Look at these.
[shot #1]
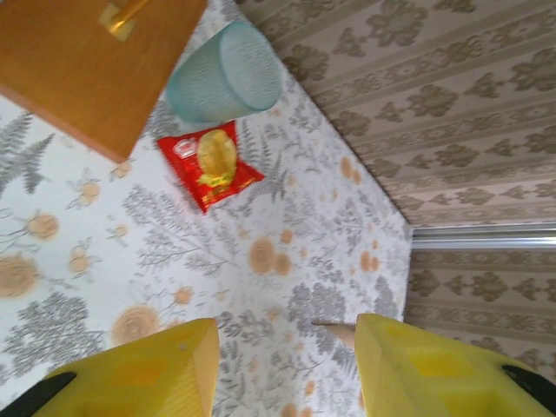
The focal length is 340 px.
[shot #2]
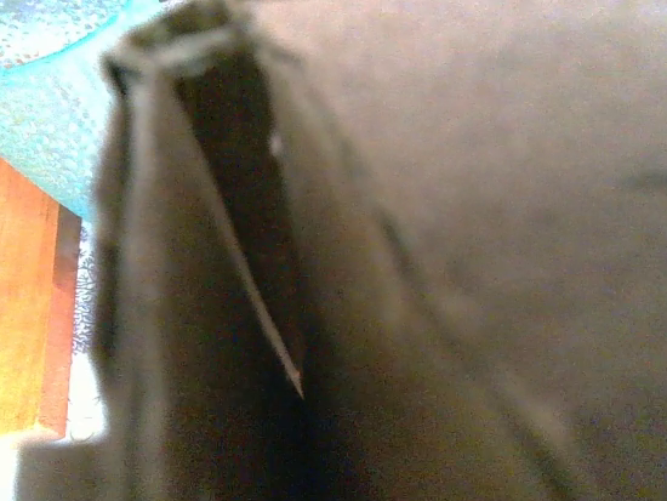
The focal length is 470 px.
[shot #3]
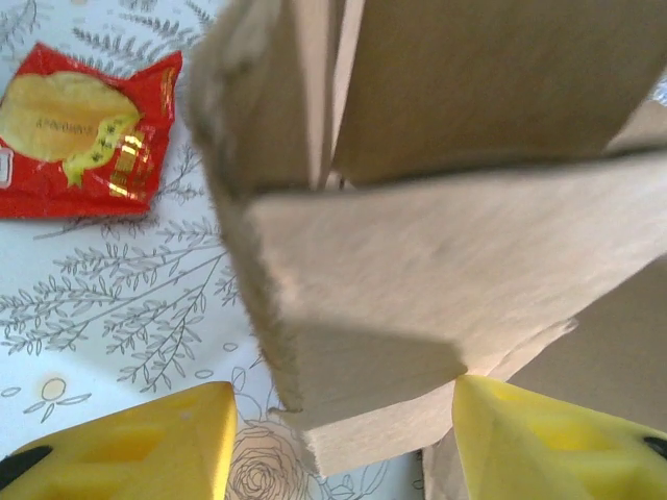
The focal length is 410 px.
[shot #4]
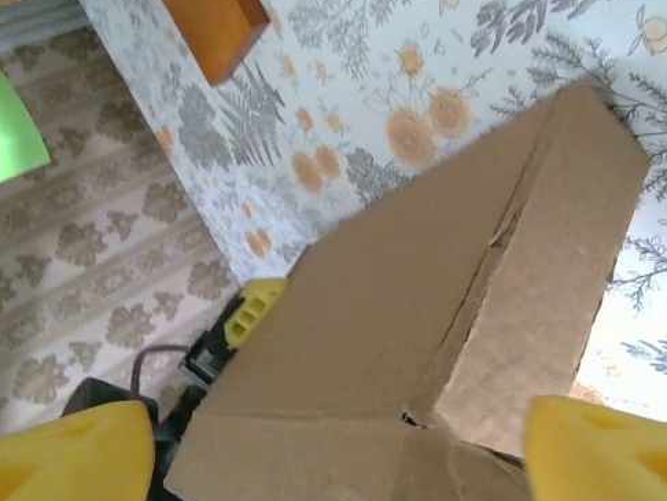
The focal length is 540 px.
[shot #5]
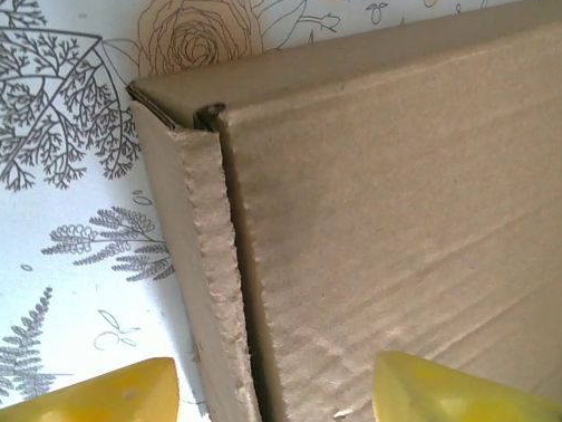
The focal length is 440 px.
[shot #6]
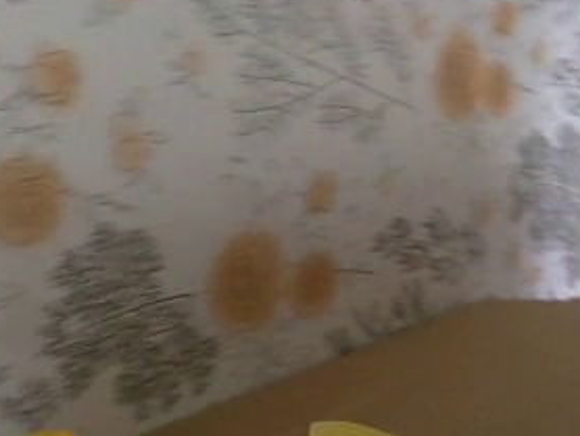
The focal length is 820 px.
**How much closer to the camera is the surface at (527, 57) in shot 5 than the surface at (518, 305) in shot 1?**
55.7 cm.

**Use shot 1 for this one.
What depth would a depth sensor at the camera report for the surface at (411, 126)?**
Around 56.1 cm.

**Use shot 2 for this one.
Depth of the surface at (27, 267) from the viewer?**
Around 18.4 cm.

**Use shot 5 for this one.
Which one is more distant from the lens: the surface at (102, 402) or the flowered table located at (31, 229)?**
The flowered table located at (31, 229).

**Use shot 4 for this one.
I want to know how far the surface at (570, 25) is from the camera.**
Around 22.4 cm.

